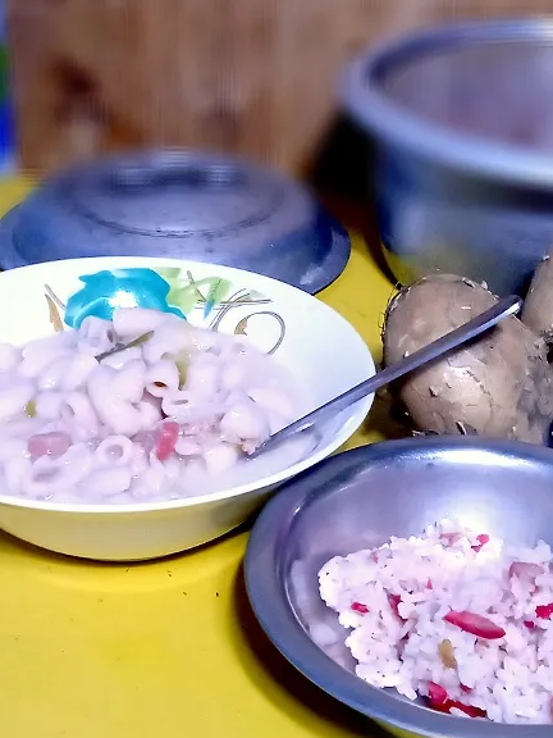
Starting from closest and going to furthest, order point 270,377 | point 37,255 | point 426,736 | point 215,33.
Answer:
point 426,736 < point 270,377 < point 37,255 < point 215,33

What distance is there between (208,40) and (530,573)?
0.69m

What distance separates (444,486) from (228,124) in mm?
612

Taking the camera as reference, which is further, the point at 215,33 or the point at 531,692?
the point at 215,33

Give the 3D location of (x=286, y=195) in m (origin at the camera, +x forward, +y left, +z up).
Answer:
(0.83, -0.01, 0.14)

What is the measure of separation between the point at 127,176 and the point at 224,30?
0.83ft

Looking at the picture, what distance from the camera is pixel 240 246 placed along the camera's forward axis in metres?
0.77

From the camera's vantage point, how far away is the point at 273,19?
3.26 feet

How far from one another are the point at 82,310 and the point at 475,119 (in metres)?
0.39

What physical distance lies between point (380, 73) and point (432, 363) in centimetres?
31

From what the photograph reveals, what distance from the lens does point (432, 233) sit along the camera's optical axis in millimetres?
718

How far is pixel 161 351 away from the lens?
0.58 meters

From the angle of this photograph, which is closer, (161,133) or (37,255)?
(37,255)

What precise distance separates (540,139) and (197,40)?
363 millimetres

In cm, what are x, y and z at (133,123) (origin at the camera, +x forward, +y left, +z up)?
(105, 15, 25)

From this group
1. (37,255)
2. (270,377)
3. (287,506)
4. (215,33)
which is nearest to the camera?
(287,506)

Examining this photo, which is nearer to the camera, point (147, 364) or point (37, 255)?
point (147, 364)

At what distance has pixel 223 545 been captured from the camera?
56 cm

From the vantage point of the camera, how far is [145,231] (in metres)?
0.77

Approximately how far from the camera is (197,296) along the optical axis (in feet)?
2.17

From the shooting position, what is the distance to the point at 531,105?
0.86 metres

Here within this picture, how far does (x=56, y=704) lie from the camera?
47 centimetres

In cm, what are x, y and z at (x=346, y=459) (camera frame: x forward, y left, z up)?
(53, -4, -5)
